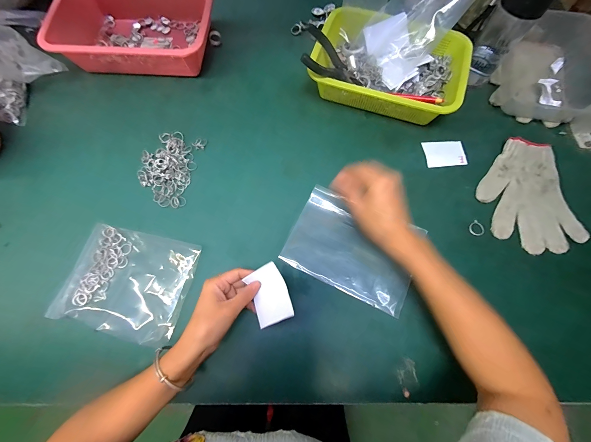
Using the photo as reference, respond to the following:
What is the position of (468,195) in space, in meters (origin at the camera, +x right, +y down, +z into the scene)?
(0.302, -0.045, 0.466)

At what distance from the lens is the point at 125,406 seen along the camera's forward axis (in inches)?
11.59

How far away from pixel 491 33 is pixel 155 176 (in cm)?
64.0

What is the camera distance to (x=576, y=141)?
503 mm

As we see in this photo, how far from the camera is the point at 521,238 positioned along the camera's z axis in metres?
0.437

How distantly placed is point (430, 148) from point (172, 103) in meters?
0.510

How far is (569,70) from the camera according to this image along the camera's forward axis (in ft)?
1.738

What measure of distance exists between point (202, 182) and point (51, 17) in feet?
1.416

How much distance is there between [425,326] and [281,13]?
720 millimetres

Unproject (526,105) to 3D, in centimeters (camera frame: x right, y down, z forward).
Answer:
(44.4, -22.3, 51.4)

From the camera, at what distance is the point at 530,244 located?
1.419 ft

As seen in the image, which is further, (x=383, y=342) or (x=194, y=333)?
(x=383, y=342)

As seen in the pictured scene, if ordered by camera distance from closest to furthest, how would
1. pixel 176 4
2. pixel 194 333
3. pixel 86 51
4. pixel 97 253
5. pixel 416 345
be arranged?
pixel 194 333
pixel 416 345
pixel 97 253
pixel 86 51
pixel 176 4

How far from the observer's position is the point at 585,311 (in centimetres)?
40.1

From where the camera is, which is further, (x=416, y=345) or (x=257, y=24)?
(x=257, y=24)

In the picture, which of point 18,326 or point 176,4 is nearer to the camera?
point 18,326

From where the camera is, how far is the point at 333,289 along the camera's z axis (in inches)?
16.29

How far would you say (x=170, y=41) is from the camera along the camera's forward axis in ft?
1.917

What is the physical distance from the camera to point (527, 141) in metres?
0.489

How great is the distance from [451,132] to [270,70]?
0.387 metres

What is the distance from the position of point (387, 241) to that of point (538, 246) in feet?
0.995

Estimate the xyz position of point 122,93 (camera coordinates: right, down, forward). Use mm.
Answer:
(-350, -258, 532)

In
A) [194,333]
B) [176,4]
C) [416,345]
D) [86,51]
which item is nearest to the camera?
[194,333]
